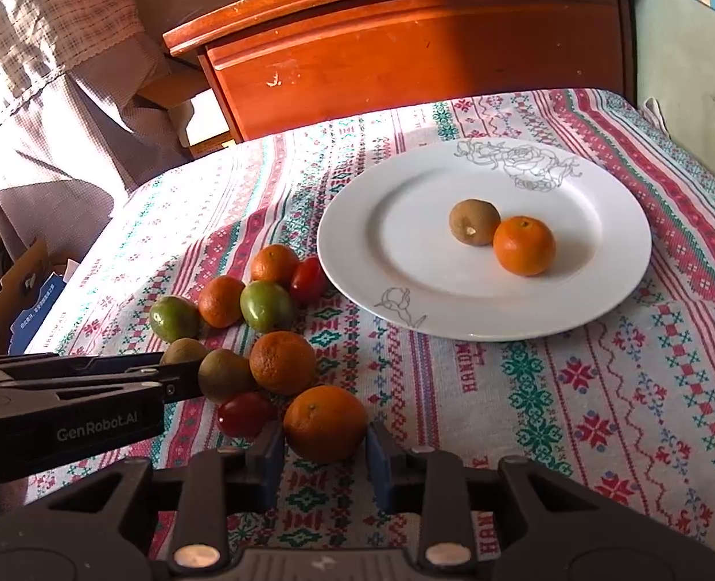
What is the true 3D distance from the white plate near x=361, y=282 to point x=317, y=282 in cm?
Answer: 2.9 cm
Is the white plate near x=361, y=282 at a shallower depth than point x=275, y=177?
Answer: yep
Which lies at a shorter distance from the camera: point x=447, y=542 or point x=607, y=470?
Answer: point x=447, y=542
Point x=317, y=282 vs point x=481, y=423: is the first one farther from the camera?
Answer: yep
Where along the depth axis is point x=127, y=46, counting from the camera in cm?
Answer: 53.1 cm
